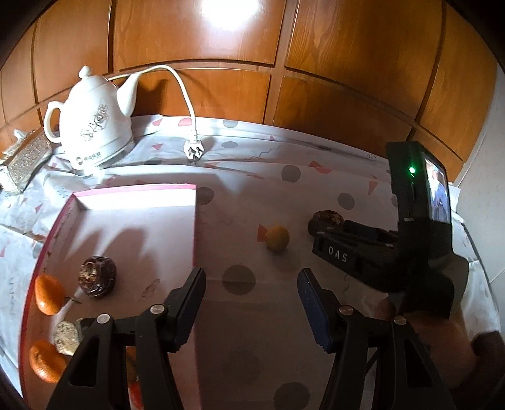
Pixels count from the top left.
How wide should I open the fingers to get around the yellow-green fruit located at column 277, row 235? 2.5 centimeters
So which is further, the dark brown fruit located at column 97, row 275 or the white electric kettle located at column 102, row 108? the white electric kettle
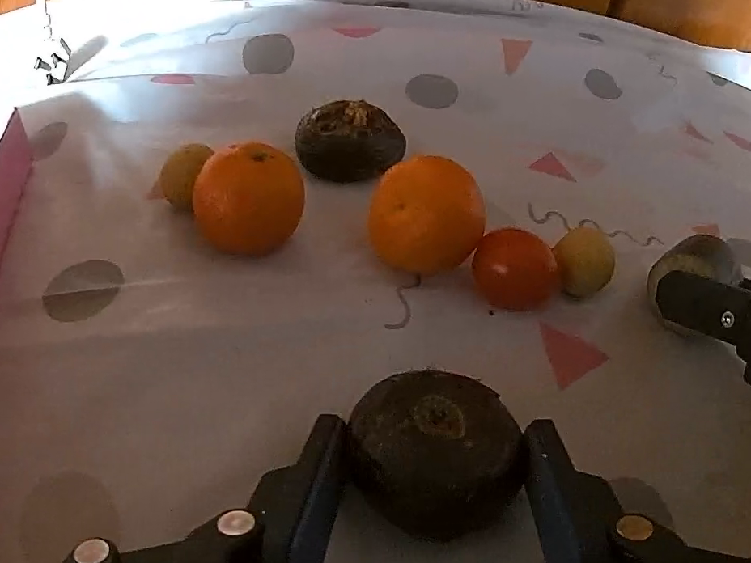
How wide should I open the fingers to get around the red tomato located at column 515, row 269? 2.9 centimeters
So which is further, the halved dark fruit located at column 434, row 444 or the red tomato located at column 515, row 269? the red tomato
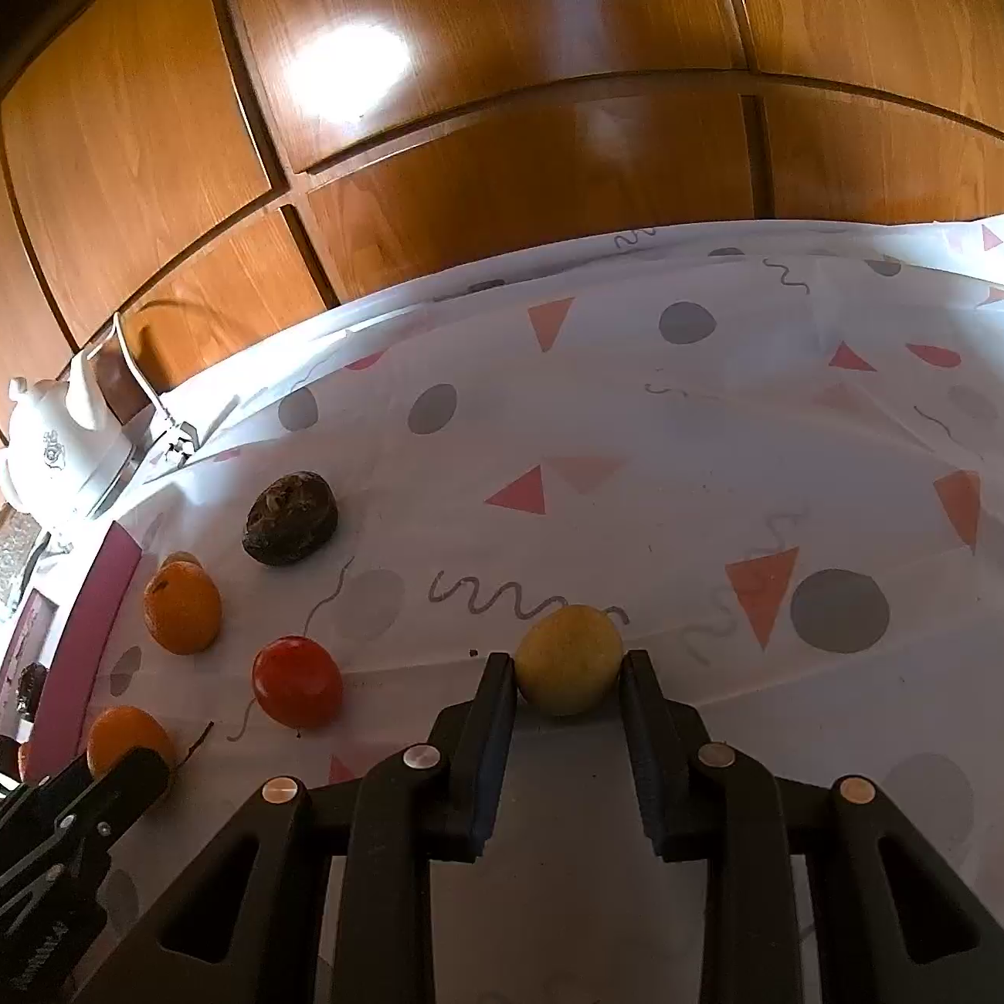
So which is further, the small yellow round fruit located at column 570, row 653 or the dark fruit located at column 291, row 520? the dark fruit
